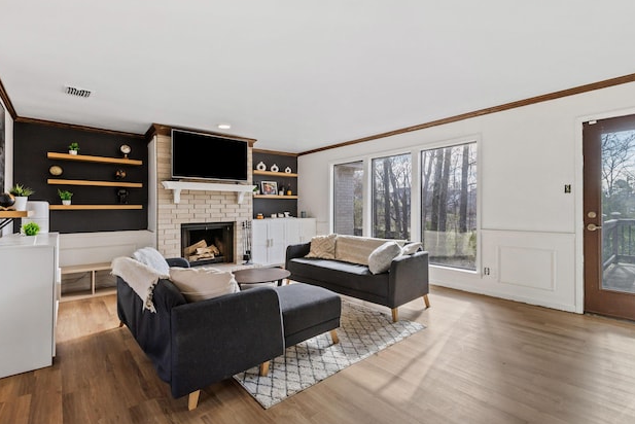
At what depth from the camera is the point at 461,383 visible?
7.00 ft

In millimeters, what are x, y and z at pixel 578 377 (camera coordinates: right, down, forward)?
(1813, 1145, 2195)

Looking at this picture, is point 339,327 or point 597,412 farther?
point 339,327

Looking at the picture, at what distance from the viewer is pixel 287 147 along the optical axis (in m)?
6.54

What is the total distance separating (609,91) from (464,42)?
2.04 m

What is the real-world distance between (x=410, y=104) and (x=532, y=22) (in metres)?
1.72

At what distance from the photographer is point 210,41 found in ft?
7.76

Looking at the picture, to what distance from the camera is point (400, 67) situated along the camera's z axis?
2.78 metres

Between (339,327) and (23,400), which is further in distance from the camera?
(339,327)

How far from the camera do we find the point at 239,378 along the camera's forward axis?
87.3 inches

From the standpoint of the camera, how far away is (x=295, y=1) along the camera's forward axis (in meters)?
1.90

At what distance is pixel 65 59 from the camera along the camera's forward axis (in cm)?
263

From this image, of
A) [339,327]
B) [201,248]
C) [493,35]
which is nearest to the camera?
[493,35]

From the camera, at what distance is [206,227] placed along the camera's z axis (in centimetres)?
536

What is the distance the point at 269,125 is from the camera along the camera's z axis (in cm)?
474

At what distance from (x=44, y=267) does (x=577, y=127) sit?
202 inches

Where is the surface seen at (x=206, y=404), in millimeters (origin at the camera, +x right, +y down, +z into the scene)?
(-672, 1167, 1936)

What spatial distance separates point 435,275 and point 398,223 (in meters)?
1.03

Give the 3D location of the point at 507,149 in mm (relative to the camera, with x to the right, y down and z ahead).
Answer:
(2376, -776, 3943)

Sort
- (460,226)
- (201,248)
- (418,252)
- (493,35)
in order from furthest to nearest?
(201,248), (460,226), (418,252), (493,35)

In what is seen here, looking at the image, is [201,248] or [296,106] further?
[201,248]

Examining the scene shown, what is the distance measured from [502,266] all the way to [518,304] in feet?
1.54

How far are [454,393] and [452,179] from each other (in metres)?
3.23
